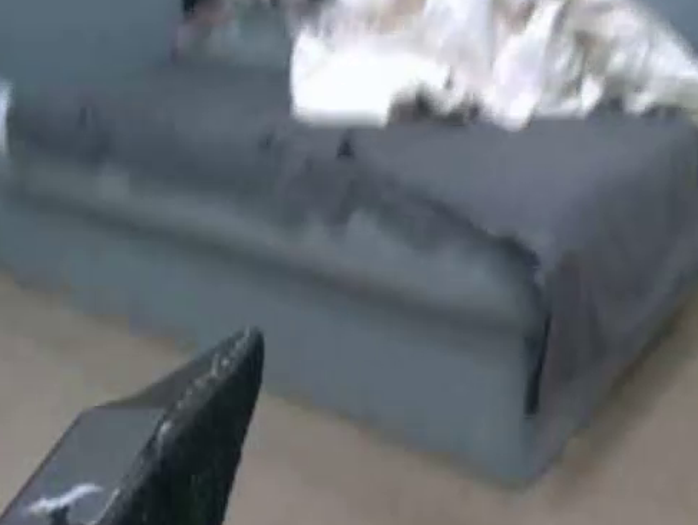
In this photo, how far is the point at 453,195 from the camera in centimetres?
76.7

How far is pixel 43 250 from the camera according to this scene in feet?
4.866

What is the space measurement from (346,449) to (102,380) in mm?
459

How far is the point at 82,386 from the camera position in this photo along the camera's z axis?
3.907 ft

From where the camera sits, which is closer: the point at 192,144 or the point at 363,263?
the point at 363,263

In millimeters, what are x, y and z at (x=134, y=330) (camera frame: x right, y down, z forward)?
(-374, 96, 1336)

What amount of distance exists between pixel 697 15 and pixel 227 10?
3.524 ft

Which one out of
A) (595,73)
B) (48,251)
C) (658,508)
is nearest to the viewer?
(658,508)

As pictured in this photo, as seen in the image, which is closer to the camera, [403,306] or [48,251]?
[403,306]

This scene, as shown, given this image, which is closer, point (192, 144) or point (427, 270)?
point (427, 270)

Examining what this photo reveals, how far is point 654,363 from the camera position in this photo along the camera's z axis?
1044 millimetres

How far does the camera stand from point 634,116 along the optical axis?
40.00 inches

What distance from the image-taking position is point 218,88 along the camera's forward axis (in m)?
1.340

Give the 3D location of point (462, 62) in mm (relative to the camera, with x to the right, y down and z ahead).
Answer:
(174, -225, 1078)

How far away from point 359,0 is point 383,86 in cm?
27.0

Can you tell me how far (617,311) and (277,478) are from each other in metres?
0.454

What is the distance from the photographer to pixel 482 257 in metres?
0.741

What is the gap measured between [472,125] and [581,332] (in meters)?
0.328

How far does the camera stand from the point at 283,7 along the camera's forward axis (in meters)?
1.685

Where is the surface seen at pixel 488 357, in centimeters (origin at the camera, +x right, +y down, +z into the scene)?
(15.7, 8.1, 77.8)

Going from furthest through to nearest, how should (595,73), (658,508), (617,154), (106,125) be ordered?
(106,125)
(595,73)
(617,154)
(658,508)

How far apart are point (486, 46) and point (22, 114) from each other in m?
0.818

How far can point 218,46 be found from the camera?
171.5 centimetres
